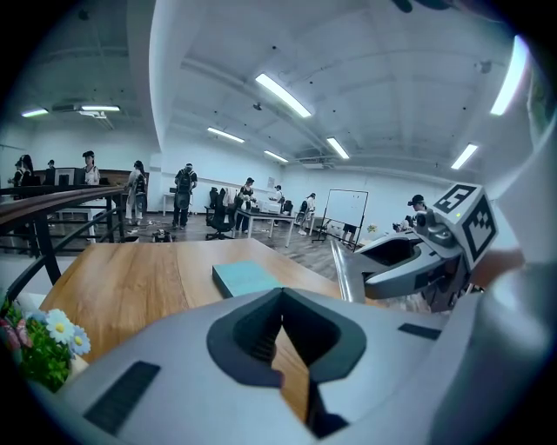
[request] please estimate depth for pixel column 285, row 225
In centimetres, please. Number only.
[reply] 553.9
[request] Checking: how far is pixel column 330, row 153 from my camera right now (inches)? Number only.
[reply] 169.3
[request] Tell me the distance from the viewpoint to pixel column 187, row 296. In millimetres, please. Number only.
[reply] 300
